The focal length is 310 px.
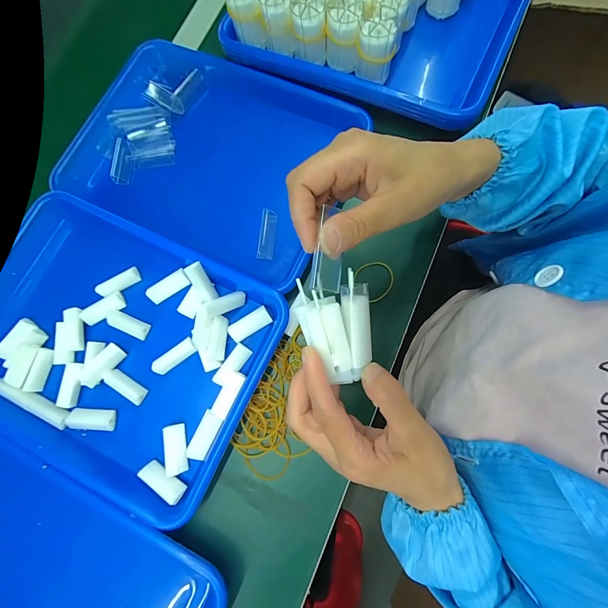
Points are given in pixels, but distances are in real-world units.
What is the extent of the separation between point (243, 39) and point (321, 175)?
336 mm

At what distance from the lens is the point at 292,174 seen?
0.18 meters

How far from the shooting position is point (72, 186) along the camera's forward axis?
37.4 cm

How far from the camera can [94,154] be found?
0.38 metres

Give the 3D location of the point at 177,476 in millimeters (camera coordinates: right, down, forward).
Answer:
(-125, 172, 306)

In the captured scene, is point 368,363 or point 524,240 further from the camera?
point 524,240

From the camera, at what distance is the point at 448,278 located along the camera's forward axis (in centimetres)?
55.9

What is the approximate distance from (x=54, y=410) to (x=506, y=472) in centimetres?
41.4

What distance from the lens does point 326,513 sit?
0.963 ft

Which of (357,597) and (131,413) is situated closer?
(131,413)

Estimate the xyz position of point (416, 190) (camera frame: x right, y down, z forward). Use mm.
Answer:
(67, -68, 184)

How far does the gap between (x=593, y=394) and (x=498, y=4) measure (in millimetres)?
488

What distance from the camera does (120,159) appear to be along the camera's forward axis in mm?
385

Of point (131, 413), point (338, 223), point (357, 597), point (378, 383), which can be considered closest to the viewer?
point (338, 223)

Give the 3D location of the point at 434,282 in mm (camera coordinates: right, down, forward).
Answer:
(241, -39, 570)

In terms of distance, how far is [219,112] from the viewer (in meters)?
0.40

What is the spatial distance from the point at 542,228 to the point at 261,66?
1.212 ft

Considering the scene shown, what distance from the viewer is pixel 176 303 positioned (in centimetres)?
34.6

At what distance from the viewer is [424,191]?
7.32 inches

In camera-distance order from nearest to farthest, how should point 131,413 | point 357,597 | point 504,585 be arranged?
point 504,585
point 131,413
point 357,597

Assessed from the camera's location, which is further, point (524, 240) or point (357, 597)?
point (357, 597)

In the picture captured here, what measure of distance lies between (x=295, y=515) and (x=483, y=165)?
336mm

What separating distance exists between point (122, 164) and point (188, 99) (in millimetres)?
119
